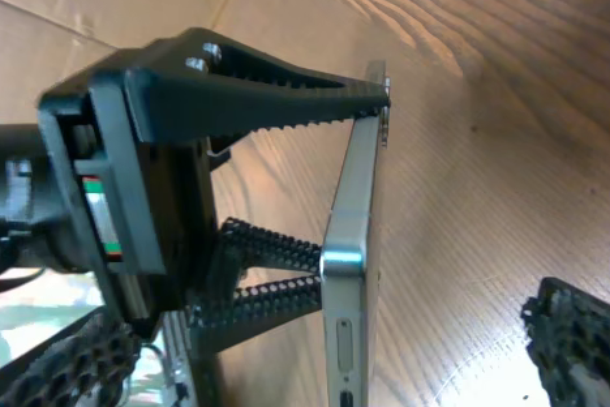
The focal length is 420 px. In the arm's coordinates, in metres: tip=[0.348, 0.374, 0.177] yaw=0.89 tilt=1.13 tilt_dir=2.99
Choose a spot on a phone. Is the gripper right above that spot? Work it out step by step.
Phone: at (349, 273)
Going straight down, the gripper lands at: (585, 361)
Offset right in the picture ≈ 0.023 m (measured parallel to the ground, though from here the point appears left of the landing spot)
Offset up in the picture ≈ 0.007 m
Picture right, in the arm's axes = (cos(yaw), sin(yaw)) = (cos(0.89), sin(0.89)) = (0.629, 0.777)
Picture up, in the arm's axes = (-sin(yaw), cos(yaw)) = (-0.777, 0.629)
Move = offset right * picture right + offset up * picture up = 0.023 * (0.629, 0.777) + 0.007 * (-0.777, 0.629) = (0.009, 0.022) m
Goal = tip + move = (0.348, 0.374) + (0.009, 0.022) = (0.357, 0.396) m
Distance to move = sqrt(0.009^2 + 0.022^2) = 0.024 m
Lined up (within 0.02 m)? 0.024 >= 0.02, so no
